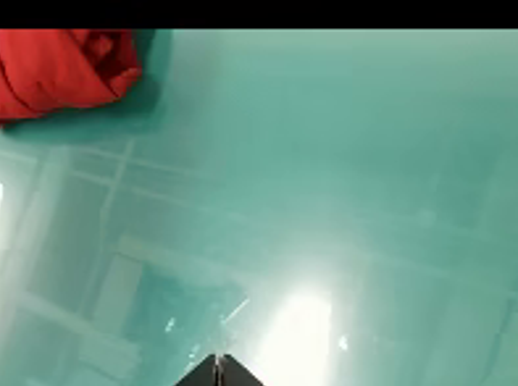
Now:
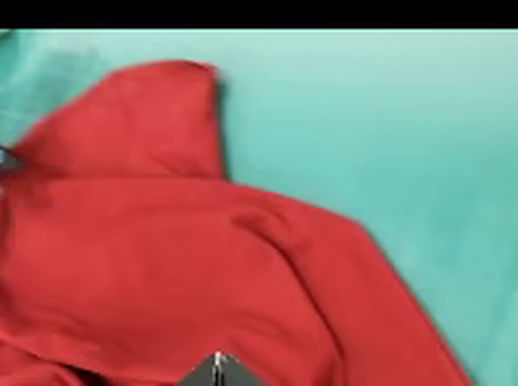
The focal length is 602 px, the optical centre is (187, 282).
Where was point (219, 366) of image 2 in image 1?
on the gripper
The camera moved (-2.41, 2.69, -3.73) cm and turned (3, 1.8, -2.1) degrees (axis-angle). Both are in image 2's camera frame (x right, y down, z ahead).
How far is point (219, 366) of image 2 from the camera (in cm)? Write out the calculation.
Same point in image 1: it moves with the camera, so can't triangulate
Depth by eye ≈ 15.6 cm
